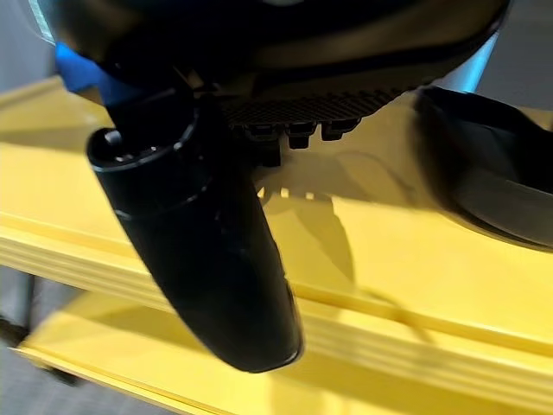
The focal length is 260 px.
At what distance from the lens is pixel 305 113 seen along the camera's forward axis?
77 millimetres

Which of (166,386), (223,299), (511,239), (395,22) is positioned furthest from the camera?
(166,386)

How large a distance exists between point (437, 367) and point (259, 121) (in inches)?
5.91

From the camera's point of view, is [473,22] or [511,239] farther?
[511,239]

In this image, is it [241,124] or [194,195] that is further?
[241,124]

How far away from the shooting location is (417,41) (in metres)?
0.05

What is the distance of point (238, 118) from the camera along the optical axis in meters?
0.08

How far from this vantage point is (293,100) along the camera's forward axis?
6.6 cm

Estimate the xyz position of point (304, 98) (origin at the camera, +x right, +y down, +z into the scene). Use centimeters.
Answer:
(0.8, -2.9, 6.6)

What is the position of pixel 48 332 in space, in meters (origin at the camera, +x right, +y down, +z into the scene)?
(-0.450, 0.237, 0.519)

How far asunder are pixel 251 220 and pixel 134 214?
0.03 meters

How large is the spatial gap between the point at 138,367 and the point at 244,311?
0.50m

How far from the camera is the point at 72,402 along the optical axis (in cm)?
59.5

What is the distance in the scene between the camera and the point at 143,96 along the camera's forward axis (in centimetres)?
5.4

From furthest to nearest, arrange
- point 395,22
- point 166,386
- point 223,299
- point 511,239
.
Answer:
point 166,386
point 511,239
point 223,299
point 395,22

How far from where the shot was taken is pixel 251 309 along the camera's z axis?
7.9 cm

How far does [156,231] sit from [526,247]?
0.726 feet

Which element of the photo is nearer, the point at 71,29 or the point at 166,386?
the point at 71,29

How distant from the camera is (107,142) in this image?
0.06 meters

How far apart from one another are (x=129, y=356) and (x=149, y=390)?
79mm

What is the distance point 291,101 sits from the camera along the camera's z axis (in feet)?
0.22

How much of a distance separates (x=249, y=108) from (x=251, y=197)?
0.02 metres

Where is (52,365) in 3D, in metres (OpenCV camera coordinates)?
(-0.419, 0.286, 0.489)
